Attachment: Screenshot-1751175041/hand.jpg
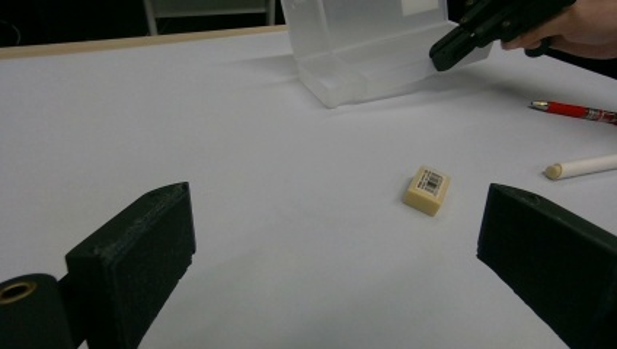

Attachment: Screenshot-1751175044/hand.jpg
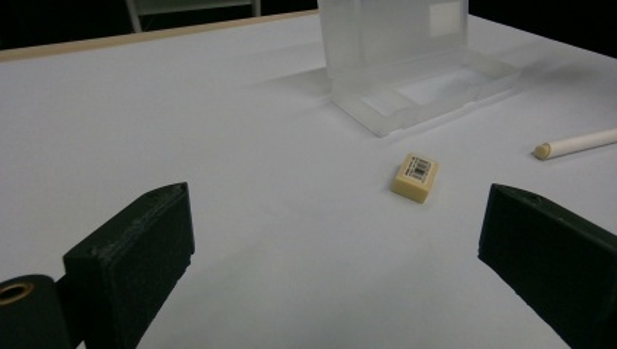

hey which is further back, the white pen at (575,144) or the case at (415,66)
The case.
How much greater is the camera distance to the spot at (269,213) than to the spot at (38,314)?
Around 0.146 meters.
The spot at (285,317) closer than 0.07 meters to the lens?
No.
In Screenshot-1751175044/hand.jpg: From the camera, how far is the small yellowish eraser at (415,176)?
Around 0.208 meters.
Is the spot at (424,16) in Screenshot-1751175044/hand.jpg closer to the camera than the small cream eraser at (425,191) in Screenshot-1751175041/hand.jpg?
No.
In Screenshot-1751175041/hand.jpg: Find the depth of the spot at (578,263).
Around 0.067 meters.
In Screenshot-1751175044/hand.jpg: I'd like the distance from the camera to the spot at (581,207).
Around 0.216 meters.
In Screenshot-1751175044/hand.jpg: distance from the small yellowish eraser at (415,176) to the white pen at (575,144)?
Around 0.159 meters.
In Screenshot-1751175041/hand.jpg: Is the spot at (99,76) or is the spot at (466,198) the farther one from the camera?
The spot at (99,76).
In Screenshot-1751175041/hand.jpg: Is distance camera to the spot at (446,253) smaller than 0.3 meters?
Yes.
